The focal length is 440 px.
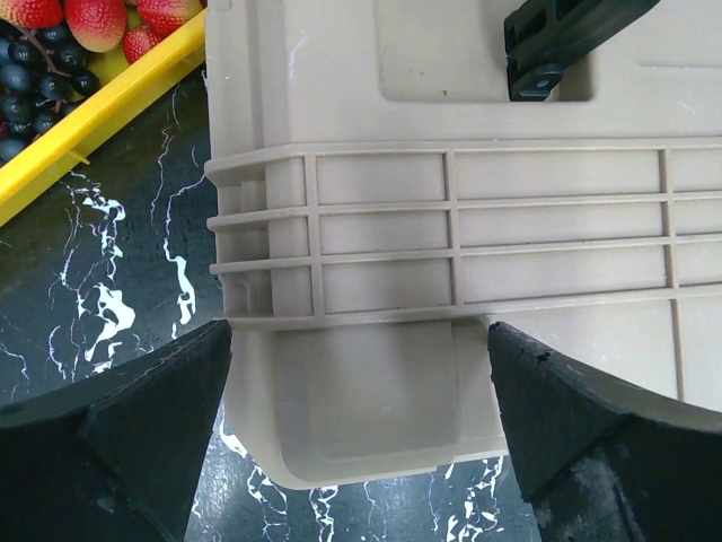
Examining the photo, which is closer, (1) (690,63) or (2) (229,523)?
(1) (690,63)

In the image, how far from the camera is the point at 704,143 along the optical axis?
0.533ft

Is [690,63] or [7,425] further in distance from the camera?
[690,63]

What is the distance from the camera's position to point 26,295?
12.74 inches

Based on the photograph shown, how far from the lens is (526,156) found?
0.153 m

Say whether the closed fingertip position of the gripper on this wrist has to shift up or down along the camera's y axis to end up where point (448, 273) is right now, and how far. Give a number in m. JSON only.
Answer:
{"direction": "up", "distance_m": 0.020}

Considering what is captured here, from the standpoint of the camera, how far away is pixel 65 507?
70 mm

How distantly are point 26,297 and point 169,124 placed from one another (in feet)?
0.551

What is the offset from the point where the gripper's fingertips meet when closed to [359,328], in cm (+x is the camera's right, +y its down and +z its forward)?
(0.1, -0.2, -0.5)

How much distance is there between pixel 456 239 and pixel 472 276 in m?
0.014

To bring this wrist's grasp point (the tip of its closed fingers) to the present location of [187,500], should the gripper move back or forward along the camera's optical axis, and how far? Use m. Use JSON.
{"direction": "back", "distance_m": 0.033}

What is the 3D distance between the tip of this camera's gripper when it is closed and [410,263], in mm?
29

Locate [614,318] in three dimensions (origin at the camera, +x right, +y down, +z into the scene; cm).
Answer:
(9.2, 1.6, 15.9)

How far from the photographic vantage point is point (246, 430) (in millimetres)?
167

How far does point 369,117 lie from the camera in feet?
0.475

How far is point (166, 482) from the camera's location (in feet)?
0.339

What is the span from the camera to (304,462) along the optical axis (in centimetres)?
14.7

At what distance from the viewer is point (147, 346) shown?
13.25 inches

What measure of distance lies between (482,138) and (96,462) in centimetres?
14.0

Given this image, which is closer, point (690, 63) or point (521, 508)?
point (690, 63)

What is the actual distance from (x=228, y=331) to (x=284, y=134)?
0.068 metres

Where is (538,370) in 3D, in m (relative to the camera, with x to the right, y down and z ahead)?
(0.042, 0.023, 0.105)

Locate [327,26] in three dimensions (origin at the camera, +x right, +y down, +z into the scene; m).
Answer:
(-0.012, -0.082, 0.144)

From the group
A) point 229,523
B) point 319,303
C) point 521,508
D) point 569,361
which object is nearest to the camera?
point 569,361

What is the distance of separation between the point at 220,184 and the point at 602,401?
142 mm

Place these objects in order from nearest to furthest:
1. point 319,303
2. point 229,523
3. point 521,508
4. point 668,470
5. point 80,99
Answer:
point 668,470 → point 319,303 → point 80,99 → point 229,523 → point 521,508

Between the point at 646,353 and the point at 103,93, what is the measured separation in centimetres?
32.6
